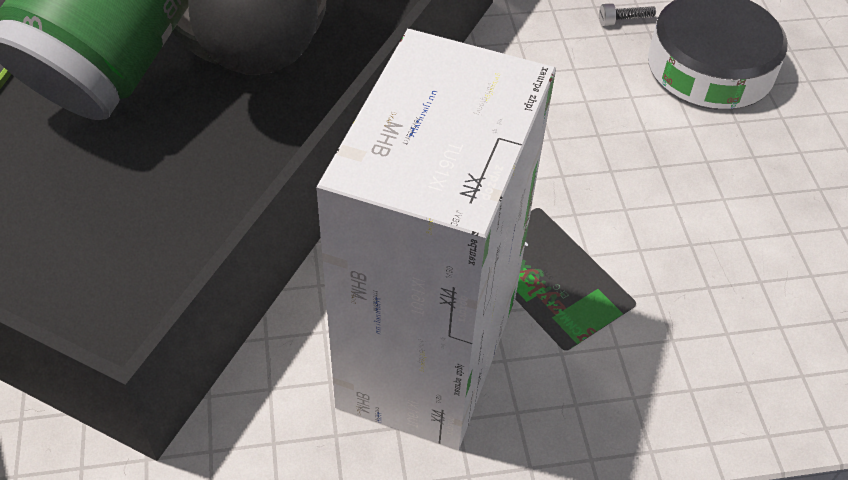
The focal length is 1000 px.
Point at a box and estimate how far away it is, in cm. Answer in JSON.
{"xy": [429, 231], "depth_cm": 36.9}
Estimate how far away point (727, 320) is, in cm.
54.8
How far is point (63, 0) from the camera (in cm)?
53.9
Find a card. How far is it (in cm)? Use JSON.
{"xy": [566, 285], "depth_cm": 55.9}
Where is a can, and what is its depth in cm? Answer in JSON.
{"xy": [717, 52], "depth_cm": 63.2}
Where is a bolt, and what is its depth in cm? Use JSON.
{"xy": [615, 14], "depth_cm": 68.8}
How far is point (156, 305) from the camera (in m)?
0.540
